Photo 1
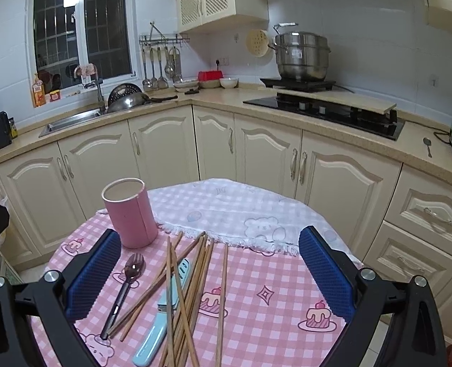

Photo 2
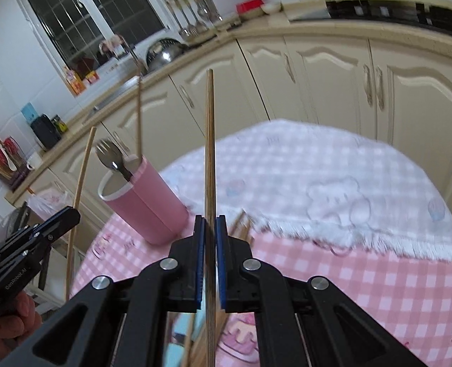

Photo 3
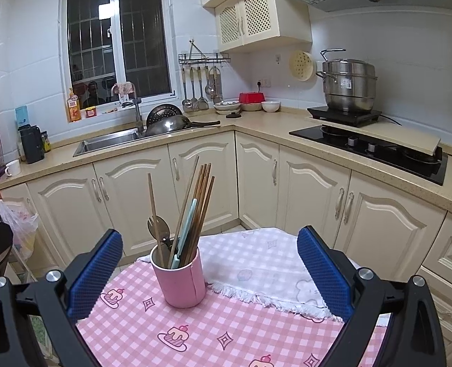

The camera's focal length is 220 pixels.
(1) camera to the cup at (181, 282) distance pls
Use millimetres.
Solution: 315 millimetres
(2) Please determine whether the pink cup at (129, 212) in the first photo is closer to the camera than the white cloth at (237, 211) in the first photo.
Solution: yes
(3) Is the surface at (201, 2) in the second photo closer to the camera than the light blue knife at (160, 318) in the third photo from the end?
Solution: no
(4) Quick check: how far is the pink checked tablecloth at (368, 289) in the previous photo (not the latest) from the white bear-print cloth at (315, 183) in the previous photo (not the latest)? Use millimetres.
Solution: 148 millimetres
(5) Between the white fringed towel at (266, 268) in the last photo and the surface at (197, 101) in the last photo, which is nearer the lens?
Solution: the white fringed towel at (266, 268) in the last photo
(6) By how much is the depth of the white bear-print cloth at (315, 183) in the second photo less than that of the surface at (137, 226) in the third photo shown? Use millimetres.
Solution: 980 millimetres
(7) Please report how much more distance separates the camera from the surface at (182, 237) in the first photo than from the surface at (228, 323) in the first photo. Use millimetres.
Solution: 149 millimetres
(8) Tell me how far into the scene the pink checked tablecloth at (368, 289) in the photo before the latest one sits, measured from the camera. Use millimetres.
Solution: 153 millimetres
